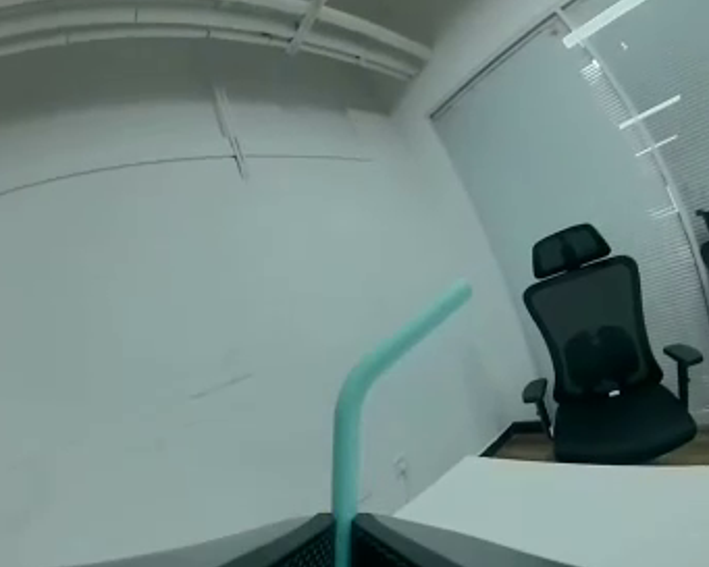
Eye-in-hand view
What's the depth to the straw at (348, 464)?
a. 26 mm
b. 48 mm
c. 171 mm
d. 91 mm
d.
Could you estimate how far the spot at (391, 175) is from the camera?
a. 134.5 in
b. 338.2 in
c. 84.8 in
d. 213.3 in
c.
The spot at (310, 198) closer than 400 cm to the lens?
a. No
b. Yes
b.
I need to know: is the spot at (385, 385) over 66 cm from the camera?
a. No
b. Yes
b.
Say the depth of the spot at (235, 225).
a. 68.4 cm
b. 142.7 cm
b.
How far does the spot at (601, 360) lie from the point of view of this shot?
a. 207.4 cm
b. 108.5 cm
b.
